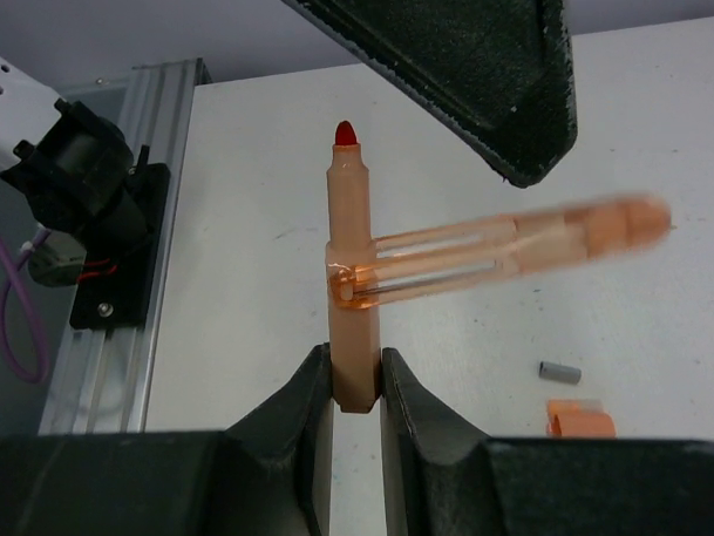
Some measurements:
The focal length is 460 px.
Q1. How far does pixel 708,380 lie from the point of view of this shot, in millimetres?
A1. The depth is 357 millimetres.

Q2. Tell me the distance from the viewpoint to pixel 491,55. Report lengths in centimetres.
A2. Its depth is about 7.7 centimetres.

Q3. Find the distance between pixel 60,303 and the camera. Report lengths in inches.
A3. I'd estimate 17.8 inches.

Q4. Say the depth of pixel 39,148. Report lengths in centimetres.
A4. Looks like 33.8 centimetres.

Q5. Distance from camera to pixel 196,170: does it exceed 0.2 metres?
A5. Yes

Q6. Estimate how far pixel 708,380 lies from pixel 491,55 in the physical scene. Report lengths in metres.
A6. Estimated: 0.400 metres.

